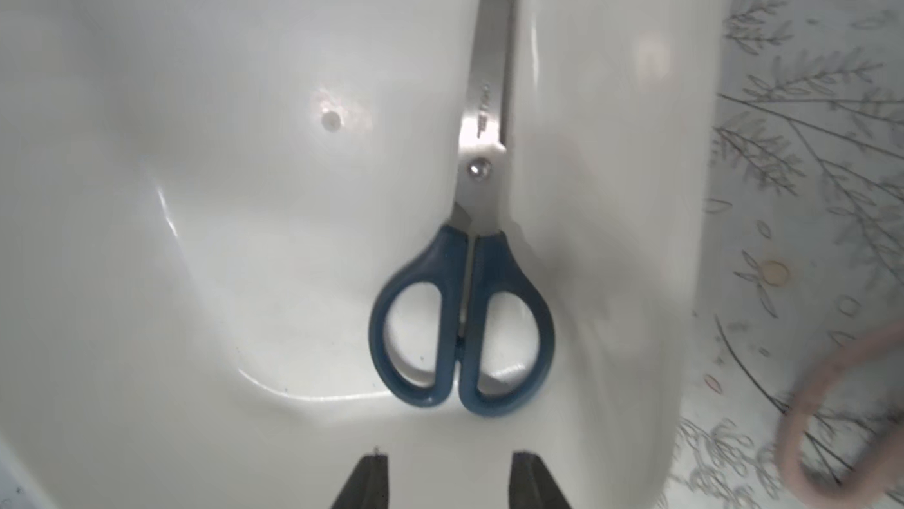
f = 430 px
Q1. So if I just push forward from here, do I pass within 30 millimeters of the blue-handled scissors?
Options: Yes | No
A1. Yes

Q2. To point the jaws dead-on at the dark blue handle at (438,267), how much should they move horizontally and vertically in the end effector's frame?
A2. Left: 4 millimeters, up: 12 millimeters.

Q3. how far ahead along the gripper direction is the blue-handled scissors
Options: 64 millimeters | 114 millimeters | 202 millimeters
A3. 64 millimeters

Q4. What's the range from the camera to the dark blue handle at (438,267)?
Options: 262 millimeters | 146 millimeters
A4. 146 millimeters

